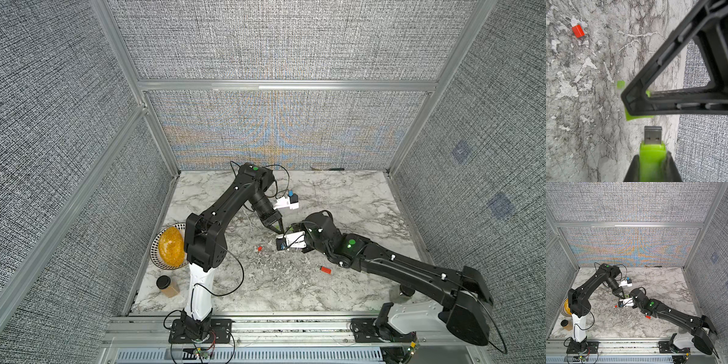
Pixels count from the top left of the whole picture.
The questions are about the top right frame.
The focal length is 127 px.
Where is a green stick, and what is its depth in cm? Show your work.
Location: (651, 176)
Edges: (639, 161), (663, 163)
Size in the image = √((663 − 639)² + (163 − 161)²) = 24 px
True size ≈ 1.6 cm
Distance = focal length × true size / size in the image = 127 × 1.6 / 24 = 8.5 cm
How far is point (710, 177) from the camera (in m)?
0.552
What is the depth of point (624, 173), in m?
0.347
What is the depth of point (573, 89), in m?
0.230
